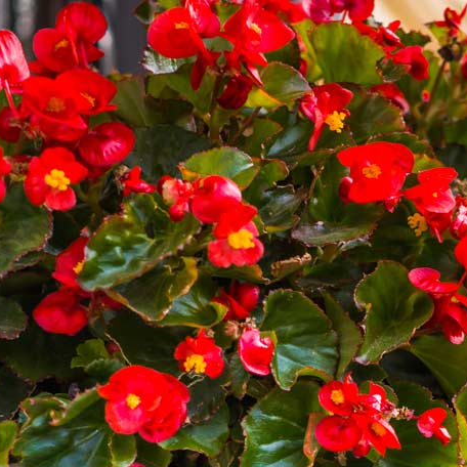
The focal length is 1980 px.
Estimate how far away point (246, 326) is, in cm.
103.1
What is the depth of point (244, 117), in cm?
108.6
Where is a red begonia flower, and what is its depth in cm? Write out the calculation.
Position in the image: (145, 402)
Edges: (99, 389), (184, 415)
Size in pixels = √((184 − 99)² + (415 − 389)²) = 89 px
True size ≈ 4.5 cm
Depth = focal length × true size / size in pixels = 1980 × 4.5 / 89 = 100.1 cm
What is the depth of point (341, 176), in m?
1.07
